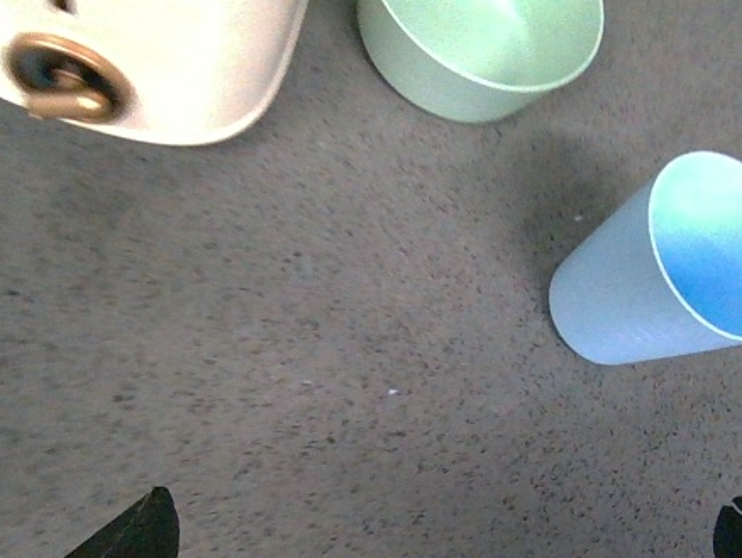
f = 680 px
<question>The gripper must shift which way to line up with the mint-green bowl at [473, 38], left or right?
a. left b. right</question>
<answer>b</answer>
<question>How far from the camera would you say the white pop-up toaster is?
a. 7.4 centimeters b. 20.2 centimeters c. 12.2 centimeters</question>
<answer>b</answer>
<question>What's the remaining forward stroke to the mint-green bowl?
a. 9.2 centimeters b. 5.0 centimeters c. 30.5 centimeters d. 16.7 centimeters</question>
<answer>c</answer>
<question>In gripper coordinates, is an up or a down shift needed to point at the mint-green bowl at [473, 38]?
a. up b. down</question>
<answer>a</answer>
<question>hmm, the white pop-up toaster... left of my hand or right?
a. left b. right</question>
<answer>a</answer>
